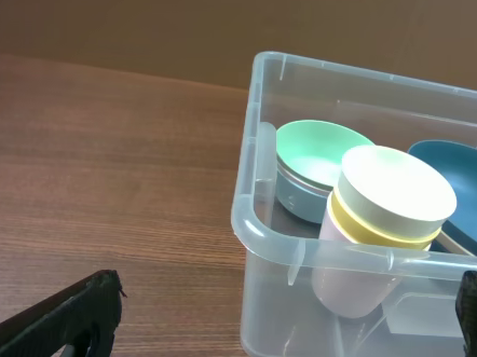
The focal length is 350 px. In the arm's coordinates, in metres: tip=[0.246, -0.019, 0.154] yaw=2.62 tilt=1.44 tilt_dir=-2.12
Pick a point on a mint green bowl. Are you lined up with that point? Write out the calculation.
Mint green bowl: pixel (313, 141)
Where the gripper would land if lowered straight down: below the image
Offset right in the image ≈ 0.049 m
Offset up in the image ≈ 0.289 m
Image right, in the arm's axes = (cos(yaw), sin(yaw)) = (cos(2.62), sin(2.62)) = (-0.867, 0.498)
Image up, in the arm's axes = (-sin(yaw), cos(yaw)) = (-0.498, -0.867)
Move = offset right · image right + offset up · image up = 0.049 · (-0.867, 0.498) + 0.289 · (-0.498, -0.867) = (-0.186, -0.226) m
Target = tip + move = (0.246, -0.019) + (-0.186, -0.226) = (0.060, -0.245) m
Distance to move = √((-0.186)² + (-0.226)²) = 0.293 m
Lined up (within 0.02 m)? 0.293 ≥ 0.02, so no
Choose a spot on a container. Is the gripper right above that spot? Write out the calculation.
Container: pixel (404, 110)
Where the gripper would land if lowered straight down: below the image
Offset right in the image ≈ 0.146 m
Offset up in the image ≈ 0.311 m
Image right, in the arm's axes = (cos(yaw), sin(yaw)) = (cos(2.62), sin(2.62)) = (-0.867, 0.498)
Image up, in the arm's axes = (-sin(yaw), cos(yaw)) = (-0.498, -0.867)
Move = offset right · image right + offset up · image up = 0.146 · (-0.867, 0.498) + 0.311 · (-0.498, -0.867) = (-0.281, -0.197) m
Target = tip + move = (0.246, -0.019) + (-0.281, -0.197) = (-0.035, -0.216) m
Distance to move = √((-0.281)² + (-0.197)²) = 0.343 m
Lined up (within 0.02 m)? 0.343 ≥ 0.02, so no
